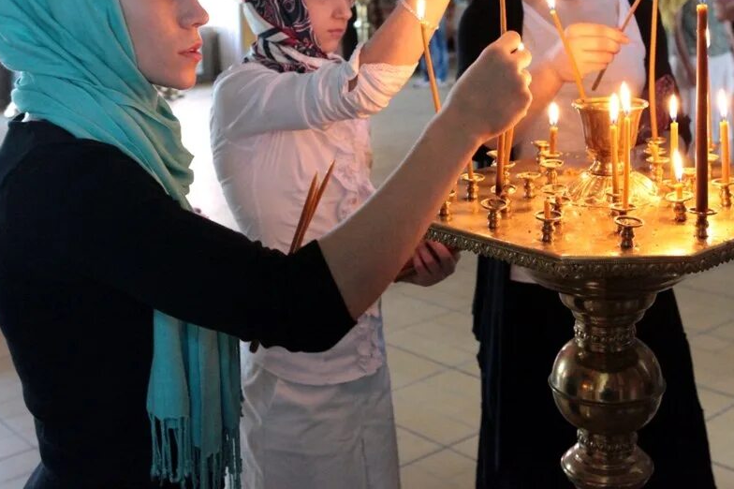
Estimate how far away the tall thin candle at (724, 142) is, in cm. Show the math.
Endpoints: (723, 90), (725, 183)
Actual size ≈ 17.0 cm
Apparent size = √((725 - 723)² + (183 - 90)²) = 93 px
Focal length ≈ 1010 px
Distance = focal length · actual size / apparent size = 1010 · 17.0 / 93 = 184.6 cm
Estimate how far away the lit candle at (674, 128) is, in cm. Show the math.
Endpoints: (673, 94), (673, 152)
Actual size ≈ 10.5 cm
Apparent size = 152 - 94 = 58 px
Distance = focal length · actual size / apparent size = 1010 · 10.5 / 58 = 182.8 cm
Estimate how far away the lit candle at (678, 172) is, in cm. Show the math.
Endpoints: (675, 150), (682, 199)
Actual size ≈ 8.5 cm
Apparent size = √((682 - 675)² + (199 - 150)²) = 49 px
Distance = focal length · actual size / apparent size = 1010 · 8.5 / 49 = 175.2 cm
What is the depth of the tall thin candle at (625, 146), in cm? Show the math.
Endpoints: (625, 83), (624, 210)
Actual size ≈ 20.5 cm
Apparent size = √((625 - 624)² + (210 - 83)²) = 127 px
Distance = focal length · actual size / apparent size = 1010 · 20.5 / 127 = 163.0 cm
